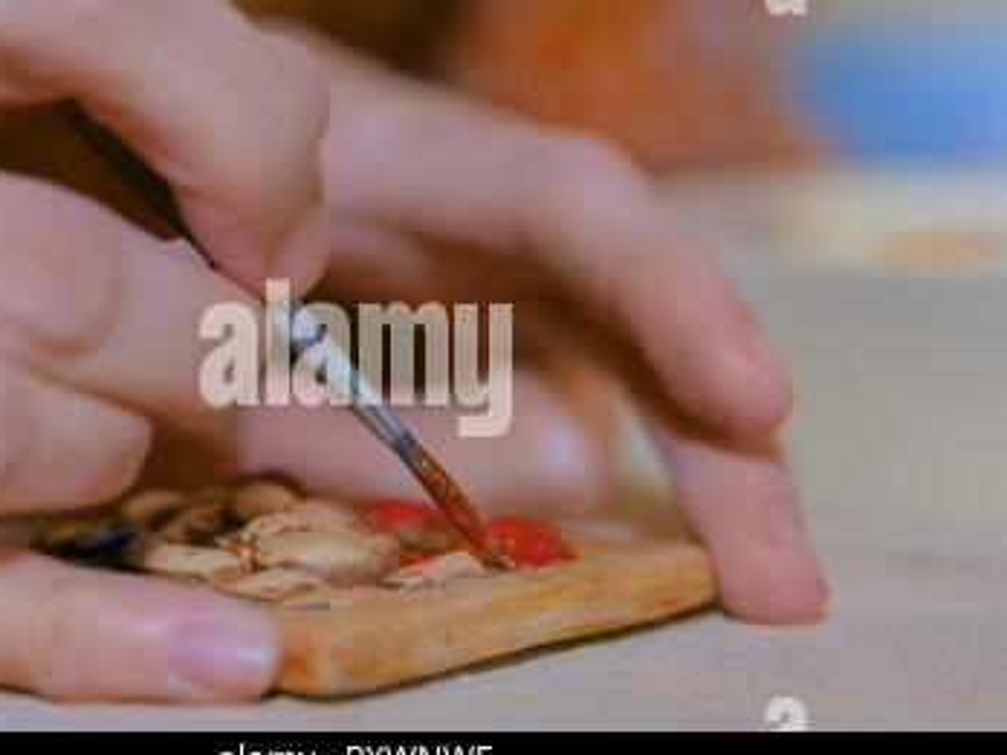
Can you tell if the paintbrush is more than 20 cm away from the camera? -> Yes.
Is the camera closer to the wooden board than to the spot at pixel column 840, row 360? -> Yes.
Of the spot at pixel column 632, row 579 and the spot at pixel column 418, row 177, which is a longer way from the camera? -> The spot at pixel column 418, row 177.
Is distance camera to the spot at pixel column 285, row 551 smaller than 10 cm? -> No.
